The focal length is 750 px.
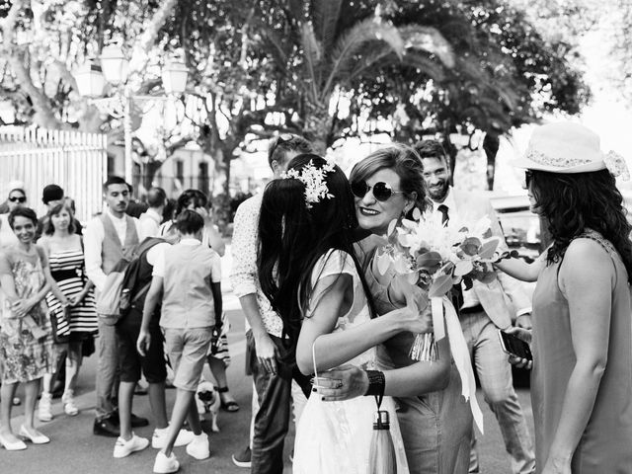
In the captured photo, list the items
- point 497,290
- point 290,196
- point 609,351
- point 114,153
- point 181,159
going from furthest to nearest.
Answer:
point 181,159 → point 114,153 → point 497,290 → point 290,196 → point 609,351

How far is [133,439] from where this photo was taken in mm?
5586

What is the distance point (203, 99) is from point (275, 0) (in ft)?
17.0

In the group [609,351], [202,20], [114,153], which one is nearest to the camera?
[609,351]

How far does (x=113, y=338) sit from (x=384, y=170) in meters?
3.66

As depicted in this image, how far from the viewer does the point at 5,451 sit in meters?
5.61

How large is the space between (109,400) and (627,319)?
4.73 m

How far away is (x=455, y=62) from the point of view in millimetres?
19375

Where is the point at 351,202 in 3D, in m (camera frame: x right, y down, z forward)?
(0.14, -0.13, 2.89)

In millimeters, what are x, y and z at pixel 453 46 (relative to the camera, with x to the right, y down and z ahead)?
(3860, -5326, 20922)

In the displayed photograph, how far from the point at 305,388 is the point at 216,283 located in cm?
209

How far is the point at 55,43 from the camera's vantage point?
66.3 ft

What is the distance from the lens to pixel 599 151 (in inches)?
93.4

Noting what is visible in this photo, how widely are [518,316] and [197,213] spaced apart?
8.20 feet

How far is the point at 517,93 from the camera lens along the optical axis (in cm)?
2352

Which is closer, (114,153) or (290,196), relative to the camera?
(290,196)

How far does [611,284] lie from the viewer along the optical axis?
2240 millimetres

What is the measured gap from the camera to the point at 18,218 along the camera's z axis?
5.97 metres

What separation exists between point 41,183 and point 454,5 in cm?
1246

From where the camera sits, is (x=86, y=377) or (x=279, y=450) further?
(x=86, y=377)

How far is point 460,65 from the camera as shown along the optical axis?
1945cm

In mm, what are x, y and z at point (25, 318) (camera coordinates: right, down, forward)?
(-2297, 644, 5898)

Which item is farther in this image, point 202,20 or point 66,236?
point 202,20
